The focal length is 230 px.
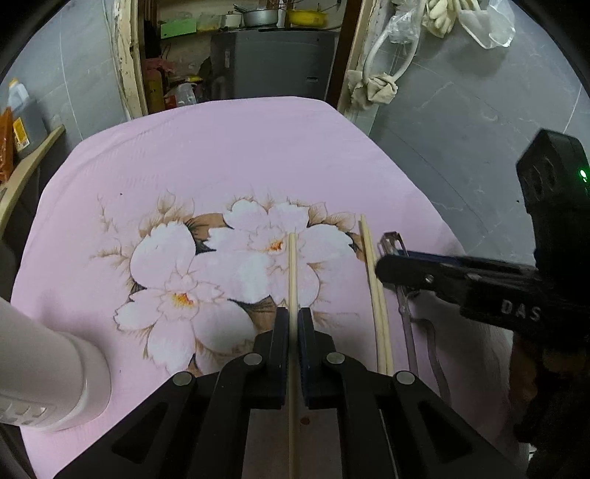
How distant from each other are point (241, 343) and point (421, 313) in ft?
0.398

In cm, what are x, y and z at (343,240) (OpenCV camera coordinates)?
(3.9, -1.2, 16.7)

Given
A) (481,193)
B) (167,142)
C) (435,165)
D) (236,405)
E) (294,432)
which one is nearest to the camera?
(236,405)

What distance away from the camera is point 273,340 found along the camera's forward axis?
0.304ft

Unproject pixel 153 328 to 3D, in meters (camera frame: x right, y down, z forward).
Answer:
(-0.082, 0.043, 0.113)

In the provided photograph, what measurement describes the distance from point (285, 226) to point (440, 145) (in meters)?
0.662

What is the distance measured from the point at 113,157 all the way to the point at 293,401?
0.963 ft

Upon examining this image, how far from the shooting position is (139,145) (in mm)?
199

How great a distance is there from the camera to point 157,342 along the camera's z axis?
0.355ft

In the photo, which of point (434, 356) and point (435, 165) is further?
point (435, 165)

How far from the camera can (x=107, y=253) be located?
0.432ft

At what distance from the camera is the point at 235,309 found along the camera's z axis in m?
0.126

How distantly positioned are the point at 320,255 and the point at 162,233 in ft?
0.375

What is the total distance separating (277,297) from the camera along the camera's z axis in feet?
0.440

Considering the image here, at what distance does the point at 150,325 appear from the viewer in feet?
0.372

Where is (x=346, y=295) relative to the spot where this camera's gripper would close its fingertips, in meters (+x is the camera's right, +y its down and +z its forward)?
(0.035, -0.010, 0.010)

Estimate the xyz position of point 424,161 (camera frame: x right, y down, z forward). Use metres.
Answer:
(0.437, -0.313, 0.602)

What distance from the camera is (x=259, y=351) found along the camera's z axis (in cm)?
8.7

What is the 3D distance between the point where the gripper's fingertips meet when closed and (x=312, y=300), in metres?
0.017

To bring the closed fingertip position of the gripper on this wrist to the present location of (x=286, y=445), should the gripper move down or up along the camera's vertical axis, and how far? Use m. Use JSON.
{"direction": "down", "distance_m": 0.062}

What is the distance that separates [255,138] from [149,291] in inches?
7.64

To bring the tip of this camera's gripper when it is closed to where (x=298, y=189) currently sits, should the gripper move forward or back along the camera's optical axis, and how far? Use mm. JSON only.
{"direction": "forward", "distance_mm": 61}

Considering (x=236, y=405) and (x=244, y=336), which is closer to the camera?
(x=236, y=405)

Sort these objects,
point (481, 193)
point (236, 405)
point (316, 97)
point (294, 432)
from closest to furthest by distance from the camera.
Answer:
point (236, 405) → point (294, 432) → point (481, 193) → point (316, 97)

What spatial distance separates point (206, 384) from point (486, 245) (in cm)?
72.3

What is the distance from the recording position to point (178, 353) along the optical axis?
0.351ft

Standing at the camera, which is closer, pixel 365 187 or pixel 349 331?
pixel 349 331
